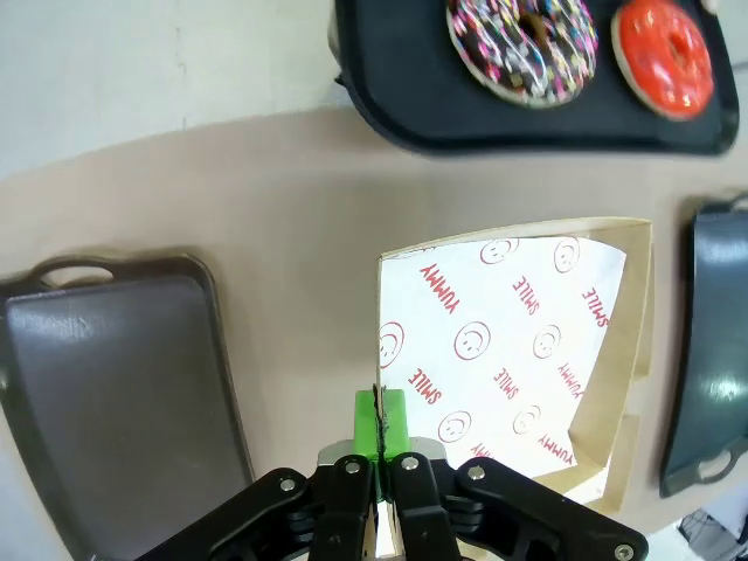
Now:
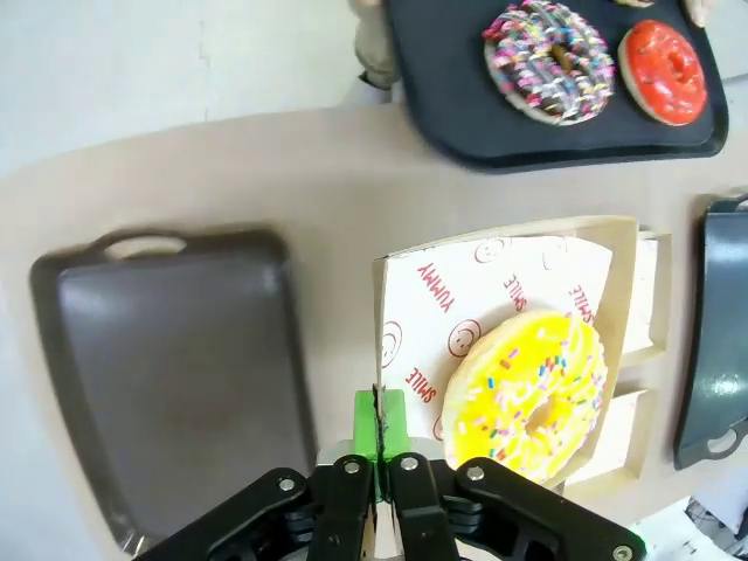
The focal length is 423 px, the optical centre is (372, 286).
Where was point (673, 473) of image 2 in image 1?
[659, 501]
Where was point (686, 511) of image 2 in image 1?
[680, 528]
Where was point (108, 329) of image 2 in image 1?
[52, 356]
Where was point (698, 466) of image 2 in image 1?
[687, 491]
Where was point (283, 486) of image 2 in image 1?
on the gripper
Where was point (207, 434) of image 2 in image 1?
[151, 461]
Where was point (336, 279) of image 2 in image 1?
[265, 306]
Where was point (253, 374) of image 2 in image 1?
[188, 404]
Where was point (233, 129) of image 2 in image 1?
[156, 149]
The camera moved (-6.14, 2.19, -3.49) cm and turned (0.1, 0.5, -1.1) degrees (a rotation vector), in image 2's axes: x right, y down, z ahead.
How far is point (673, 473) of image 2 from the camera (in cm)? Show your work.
Same point in image 1: (659, 501)
Lens distortion: too large to triangulate
Estimated depth ≈ 48.9 cm
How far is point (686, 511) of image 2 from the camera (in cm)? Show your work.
Same point in image 1: (680, 528)
Lens distortion: too large to triangulate
Estimated depth ≈ 64.0 cm
